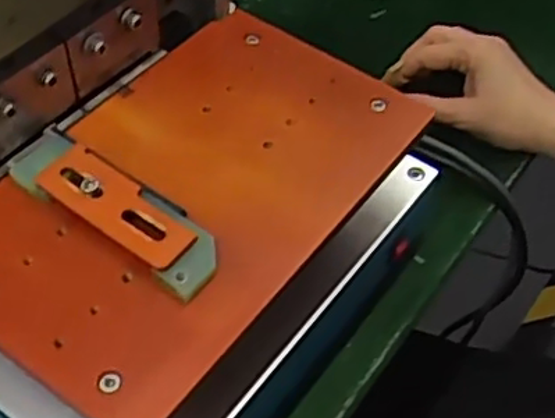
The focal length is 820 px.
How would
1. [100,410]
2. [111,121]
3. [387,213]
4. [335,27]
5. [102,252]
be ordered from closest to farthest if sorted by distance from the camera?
[100,410] < [102,252] < [111,121] < [387,213] < [335,27]

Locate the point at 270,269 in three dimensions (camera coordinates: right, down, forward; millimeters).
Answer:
(-3, 27, 369)

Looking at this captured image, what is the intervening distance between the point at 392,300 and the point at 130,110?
0.19 m

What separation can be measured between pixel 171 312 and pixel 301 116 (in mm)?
130

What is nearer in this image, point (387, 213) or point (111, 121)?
point (111, 121)

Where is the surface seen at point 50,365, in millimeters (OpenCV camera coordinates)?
(-92, 63, 337)

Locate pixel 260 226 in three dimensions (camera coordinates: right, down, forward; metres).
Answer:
(-0.008, 0.008, 0.383)

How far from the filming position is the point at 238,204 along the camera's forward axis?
38.7 centimetres

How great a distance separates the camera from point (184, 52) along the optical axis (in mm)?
454

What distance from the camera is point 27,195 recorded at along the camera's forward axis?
1.243 feet

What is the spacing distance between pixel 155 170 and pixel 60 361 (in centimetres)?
10.0

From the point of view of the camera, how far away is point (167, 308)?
1.158 ft

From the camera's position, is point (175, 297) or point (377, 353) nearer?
point (175, 297)

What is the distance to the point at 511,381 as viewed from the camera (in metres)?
0.64

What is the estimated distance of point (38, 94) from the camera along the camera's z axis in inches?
15.49

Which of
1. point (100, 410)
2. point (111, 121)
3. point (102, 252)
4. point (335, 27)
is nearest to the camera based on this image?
point (100, 410)

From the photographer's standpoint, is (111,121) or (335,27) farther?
(335,27)

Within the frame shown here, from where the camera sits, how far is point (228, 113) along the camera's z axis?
0.42 m

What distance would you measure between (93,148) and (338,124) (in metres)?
0.12

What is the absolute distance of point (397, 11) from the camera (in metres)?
0.67

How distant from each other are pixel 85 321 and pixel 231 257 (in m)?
0.07

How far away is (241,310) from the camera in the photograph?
356mm

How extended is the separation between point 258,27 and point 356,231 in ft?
0.43
